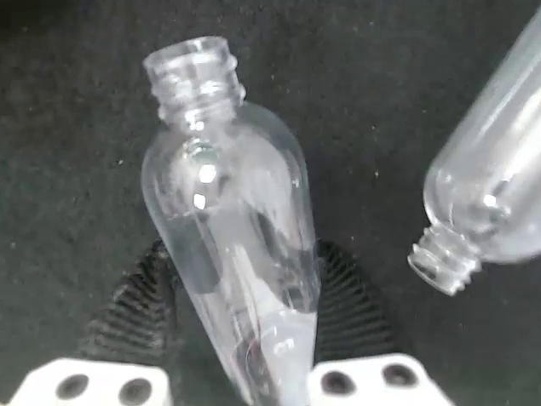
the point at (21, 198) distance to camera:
12.9 centimeters.
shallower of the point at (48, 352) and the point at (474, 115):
The point at (474, 115).
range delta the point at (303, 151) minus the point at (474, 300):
-2.7 centimeters.
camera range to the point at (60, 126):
12.2 centimeters.
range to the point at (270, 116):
12.5 centimeters.
